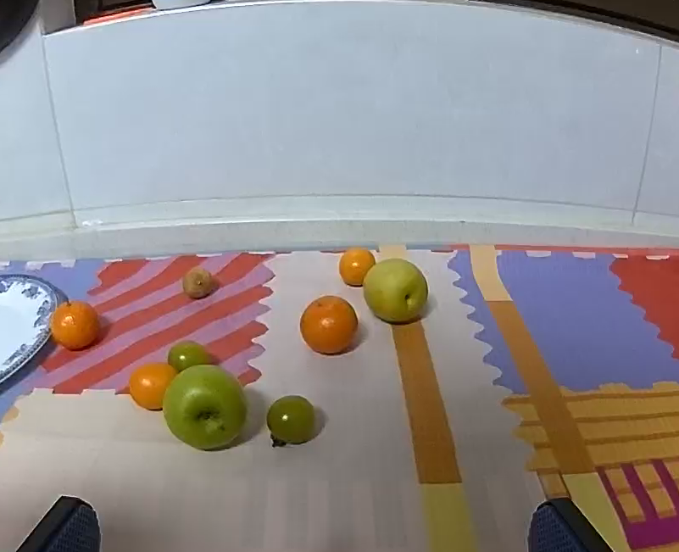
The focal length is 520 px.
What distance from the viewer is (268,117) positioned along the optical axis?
17.96 inches

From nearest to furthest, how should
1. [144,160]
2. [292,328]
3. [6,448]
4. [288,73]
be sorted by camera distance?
[6,448] < [292,328] < [288,73] < [144,160]

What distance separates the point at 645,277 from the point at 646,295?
0.03m

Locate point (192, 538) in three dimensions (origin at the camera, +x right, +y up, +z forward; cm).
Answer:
(-7.5, -13.3, 23.6)

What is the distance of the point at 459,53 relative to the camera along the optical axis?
42.8 centimetres

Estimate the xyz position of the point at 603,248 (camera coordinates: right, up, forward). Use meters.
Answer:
(0.276, 0.035, 0.500)

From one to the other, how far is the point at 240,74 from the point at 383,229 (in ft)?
0.64

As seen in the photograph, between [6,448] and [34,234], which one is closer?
[6,448]

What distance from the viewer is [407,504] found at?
25.9 cm

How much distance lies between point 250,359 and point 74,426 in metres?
0.14

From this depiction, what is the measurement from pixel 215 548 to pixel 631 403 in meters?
0.29

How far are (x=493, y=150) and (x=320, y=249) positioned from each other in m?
0.19

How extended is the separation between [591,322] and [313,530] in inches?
11.92

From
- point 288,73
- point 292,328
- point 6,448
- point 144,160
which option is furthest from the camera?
point 144,160

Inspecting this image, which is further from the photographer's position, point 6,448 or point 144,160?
point 144,160

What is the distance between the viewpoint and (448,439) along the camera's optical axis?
0.30 metres

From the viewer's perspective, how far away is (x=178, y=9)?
407mm

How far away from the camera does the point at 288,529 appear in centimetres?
24.4

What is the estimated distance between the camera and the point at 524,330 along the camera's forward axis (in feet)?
1.33

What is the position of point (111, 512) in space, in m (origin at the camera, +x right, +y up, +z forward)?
(-0.126, -0.128, 0.247)

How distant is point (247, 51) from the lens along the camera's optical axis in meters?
0.42

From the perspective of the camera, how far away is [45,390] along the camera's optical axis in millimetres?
336

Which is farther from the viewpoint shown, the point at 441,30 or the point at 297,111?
the point at 297,111
